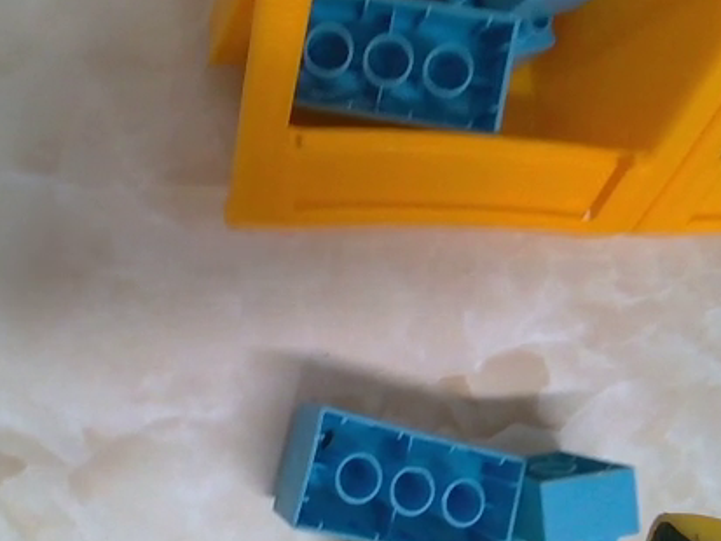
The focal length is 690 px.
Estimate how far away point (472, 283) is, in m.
0.220
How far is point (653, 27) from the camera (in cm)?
17.7
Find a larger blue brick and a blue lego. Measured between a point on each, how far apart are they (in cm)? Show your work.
Larger blue brick: pixel (367, 480), depth: about 18.5 cm
Blue lego: pixel (576, 498), depth: about 18.8 cm
Gap in the image plane: about 5.9 cm
Depth gap = 18.8 - 18.5 = 0.3 cm
Total distance = sqrt(gap in the image plane^2 + depth gap^2) = sqrt(5.9^2 + 0.3^2) = 5.9 cm
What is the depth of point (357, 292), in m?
0.208
